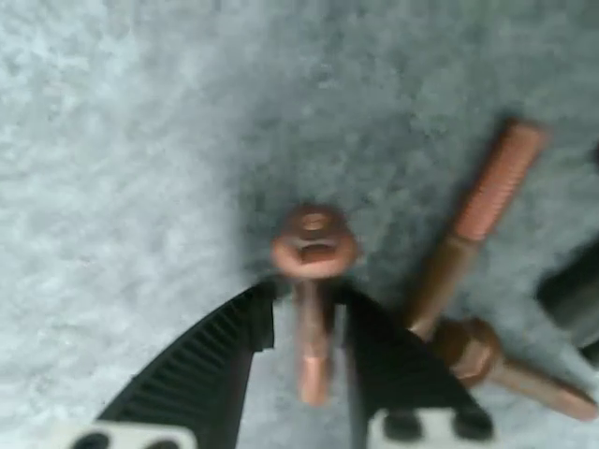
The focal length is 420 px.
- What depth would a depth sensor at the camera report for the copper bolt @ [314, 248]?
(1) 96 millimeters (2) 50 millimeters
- 1
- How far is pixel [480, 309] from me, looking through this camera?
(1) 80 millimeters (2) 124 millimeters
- 2
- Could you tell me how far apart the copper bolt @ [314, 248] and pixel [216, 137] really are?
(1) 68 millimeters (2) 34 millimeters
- 2
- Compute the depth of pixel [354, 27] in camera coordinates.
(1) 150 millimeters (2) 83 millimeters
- 2
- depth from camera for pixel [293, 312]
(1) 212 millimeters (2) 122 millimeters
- 2
